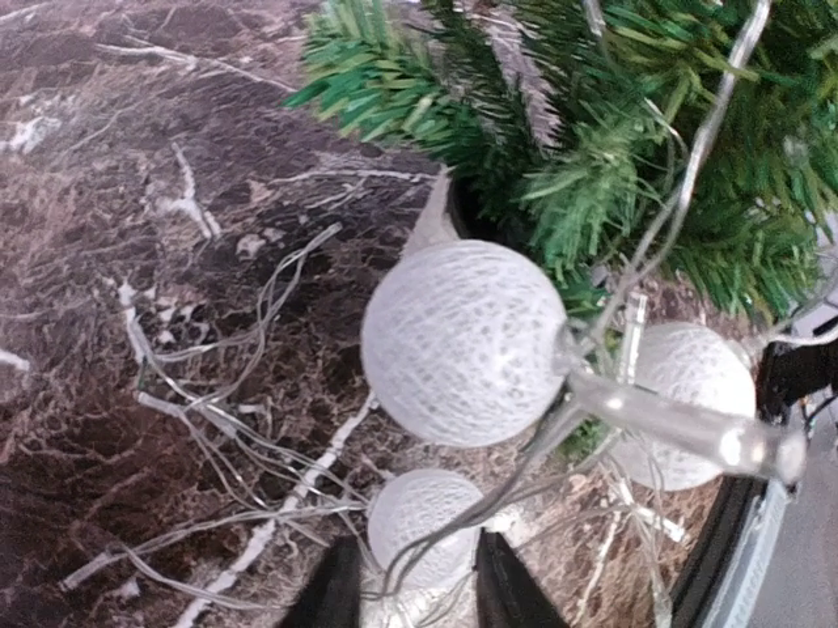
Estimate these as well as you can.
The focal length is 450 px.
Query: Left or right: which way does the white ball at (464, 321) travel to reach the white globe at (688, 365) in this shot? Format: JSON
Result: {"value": "right"}
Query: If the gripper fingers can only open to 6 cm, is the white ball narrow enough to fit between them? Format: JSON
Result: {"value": true}
